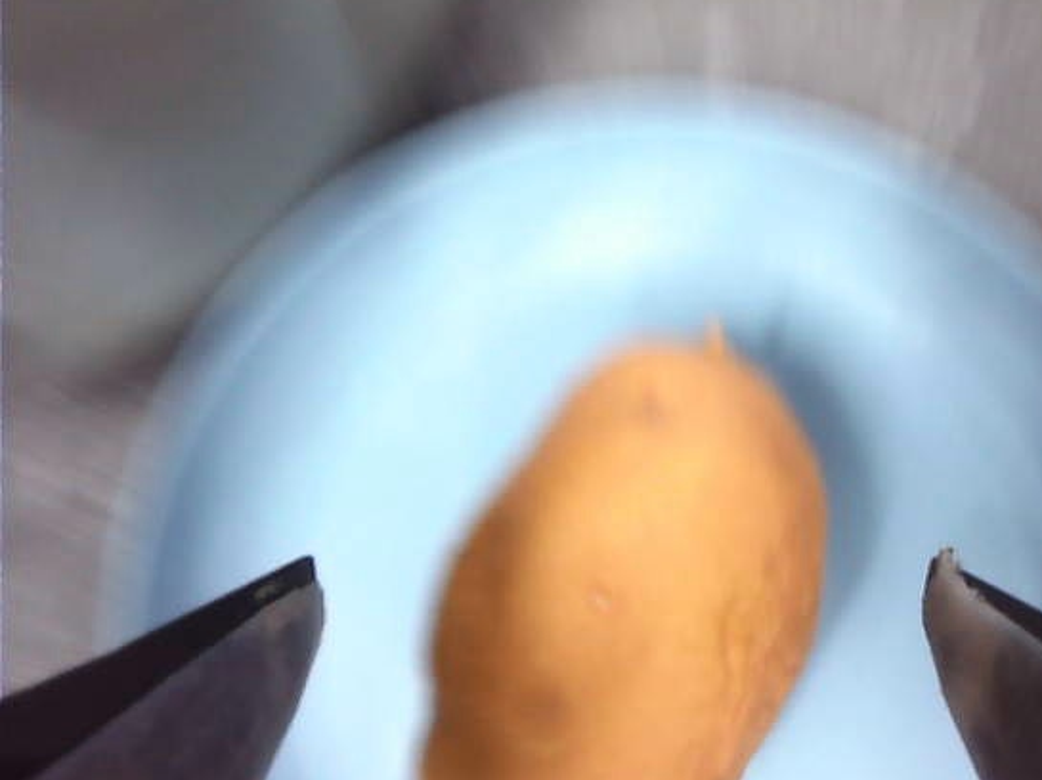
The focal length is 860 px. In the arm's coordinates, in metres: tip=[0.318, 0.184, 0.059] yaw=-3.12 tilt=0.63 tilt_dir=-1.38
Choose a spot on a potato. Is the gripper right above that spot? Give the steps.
Potato: pixel (631, 610)
Where the gripper would land: (626, 580)
Gap right in the image ≈ 0.001 m
Gap up in the image ≈ -0.004 m
Image right, in the arm's axes = (cos(yaw), sin(yaw)) = (cos(-3.12), sin(-3.12)) = (-1.000, -0.022)
Image up, in the arm's axes = (-sin(yaw), cos(yaw)) = (0.022, -1.000)
Move = gap right · image right + gap up · image up = 0.001 · (-1.000, -0.022) + (-0.004) · (0.022, -1.000) = (-0.001, 0.004) m
New position = tip + move = (0.318, 0.184) + (-0.001, 0.004) = (0.317, 0.188) m
Distance to move = √((-0.001)² + 0.004²) = 0.004 m
Lined up (within 0.02 m)? 0.004 < 0.02, so yes
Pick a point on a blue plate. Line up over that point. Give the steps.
Blue plate: pixel (956, 303)
Where the gripper would land: (626, 580)
Gap right in the image ≈ 0.061 m
Gap up in the image ≈ 0.058 m
Image right, in the arm's axes = (cos(yaw), sin(yaw)) = (cos(-3.12), sin(-3.12)) = (-1.000, -0.022)
Image up, in the arm's axes = (-sin(yaw), cos(yaw)) = (0.022, -1.000)
Move = gap right · image right + gap up · image up = 0.061 · (-1.000, -0.022) + 0.058 · (0.022, -1.000) = (-0.060, -0.059) m
New position = tip + move = (0.318, 0.184) + (-0.060, -0.059) = (0.258, 0.125) m
Distance to move = √((-0.060)² + (-0.059)²) = 0.084 m
Lined up already (within 0.02 m)? 0.084 ≥ 0.02, so no
